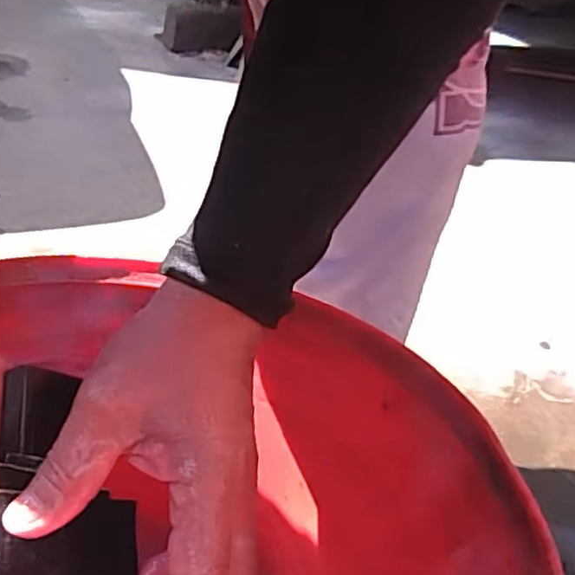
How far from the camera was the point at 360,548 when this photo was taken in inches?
12.99

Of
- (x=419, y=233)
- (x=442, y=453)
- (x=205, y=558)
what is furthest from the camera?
(x=419, y=233)

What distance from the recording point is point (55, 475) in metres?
0.222

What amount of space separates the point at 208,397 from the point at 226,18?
8.133 feet

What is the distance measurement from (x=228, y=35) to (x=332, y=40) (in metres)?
2.320

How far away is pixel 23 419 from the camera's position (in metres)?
0.254

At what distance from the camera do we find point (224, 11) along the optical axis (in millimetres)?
2517

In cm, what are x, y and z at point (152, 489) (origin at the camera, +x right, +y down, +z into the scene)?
(-6.0, 9.0, 27.7)

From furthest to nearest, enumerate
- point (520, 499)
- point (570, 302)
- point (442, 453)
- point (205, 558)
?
point (570, 302), point (442, 453), point (520, 499), point (205, 558)

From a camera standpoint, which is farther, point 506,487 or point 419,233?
point 419,233

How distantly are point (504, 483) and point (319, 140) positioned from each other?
16.1cm

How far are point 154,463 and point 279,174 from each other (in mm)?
144

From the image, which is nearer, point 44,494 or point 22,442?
point 44,494

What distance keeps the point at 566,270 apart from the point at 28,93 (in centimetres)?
150.5

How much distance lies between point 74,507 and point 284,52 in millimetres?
214

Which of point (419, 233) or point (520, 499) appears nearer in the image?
point (520, 499)

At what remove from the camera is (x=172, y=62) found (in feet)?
7.766

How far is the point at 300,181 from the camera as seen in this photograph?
307mm

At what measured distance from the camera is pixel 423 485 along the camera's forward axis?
0.958ft

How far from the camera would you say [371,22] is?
303 mm

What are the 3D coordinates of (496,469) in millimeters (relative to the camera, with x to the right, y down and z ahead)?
(76, 69, 251)

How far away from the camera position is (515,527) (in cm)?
23.0

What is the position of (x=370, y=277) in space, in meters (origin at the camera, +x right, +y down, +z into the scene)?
(0.048, -0.003, 0.430)
